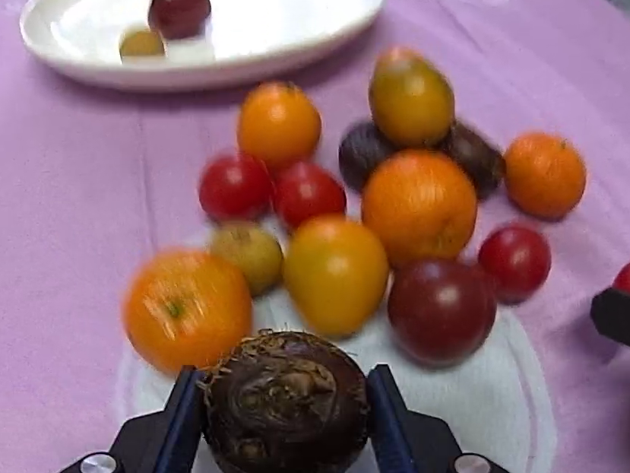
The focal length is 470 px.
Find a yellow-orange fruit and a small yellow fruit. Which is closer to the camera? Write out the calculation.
Yellow-orange fruit: pixel (336, 274), depth ≈ 15.2 cm
Small yellow fruit: pixel (143, 46), depth ≈ 24.9 cm
Comparison: 15.2 < 24.9
Closer to the camera: yellow-orange fruit
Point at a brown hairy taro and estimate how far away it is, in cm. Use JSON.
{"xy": [286, 413], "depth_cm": 10.2}
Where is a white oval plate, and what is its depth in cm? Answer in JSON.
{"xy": [290, 61], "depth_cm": 22.9}
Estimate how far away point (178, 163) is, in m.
0.22
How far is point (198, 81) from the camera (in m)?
0.22
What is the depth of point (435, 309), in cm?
14.2
